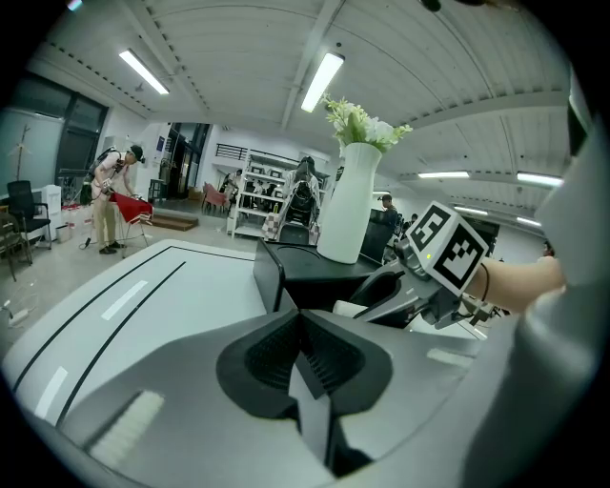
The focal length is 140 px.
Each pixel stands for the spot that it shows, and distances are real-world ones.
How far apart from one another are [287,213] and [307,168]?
0.564 meters

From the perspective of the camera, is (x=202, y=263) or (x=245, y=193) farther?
(x=245, y=193)

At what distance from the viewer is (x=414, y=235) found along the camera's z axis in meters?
0.158

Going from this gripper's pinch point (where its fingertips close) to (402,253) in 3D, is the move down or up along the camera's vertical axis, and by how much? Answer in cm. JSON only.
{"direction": "up", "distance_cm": 3.9}

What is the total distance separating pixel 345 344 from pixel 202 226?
403.9 centimetres

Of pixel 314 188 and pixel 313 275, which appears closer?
pixel 313 275

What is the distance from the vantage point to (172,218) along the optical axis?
2728mm

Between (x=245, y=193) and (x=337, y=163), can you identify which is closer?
(x=245, y=193)

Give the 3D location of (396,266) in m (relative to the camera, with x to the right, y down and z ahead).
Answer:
(0.143, 0.038, 0.197)

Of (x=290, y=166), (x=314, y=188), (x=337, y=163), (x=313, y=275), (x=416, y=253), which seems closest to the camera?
(x=416, y=253)

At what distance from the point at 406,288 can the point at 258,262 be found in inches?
9.36

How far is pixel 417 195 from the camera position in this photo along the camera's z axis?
14.217ft

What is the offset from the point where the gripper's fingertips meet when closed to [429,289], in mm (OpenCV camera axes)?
(129, -2, 12)

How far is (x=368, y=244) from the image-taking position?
1.819m

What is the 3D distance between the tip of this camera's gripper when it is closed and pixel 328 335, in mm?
36

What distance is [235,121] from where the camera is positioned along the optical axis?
2.734 m

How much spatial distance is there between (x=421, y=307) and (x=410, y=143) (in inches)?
148.50

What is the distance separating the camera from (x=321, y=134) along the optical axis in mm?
3164

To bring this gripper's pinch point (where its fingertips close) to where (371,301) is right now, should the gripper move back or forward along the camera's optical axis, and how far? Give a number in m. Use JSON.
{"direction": "forward", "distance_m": 0.113}

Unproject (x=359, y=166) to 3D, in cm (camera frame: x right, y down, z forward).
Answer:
(11.0, -14.6, 24.7)

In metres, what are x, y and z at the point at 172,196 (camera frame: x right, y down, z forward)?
(-4.986, -1.742, 4.295)

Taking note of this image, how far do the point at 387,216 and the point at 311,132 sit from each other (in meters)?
3.018

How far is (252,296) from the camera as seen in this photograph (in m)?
0.226

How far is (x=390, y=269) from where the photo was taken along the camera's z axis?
0.202m

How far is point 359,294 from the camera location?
222 millimetres

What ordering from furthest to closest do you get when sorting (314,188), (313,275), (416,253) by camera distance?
1. (314,188)
2. (313,275)
3. (416,253)

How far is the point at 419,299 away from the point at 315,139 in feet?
13.715
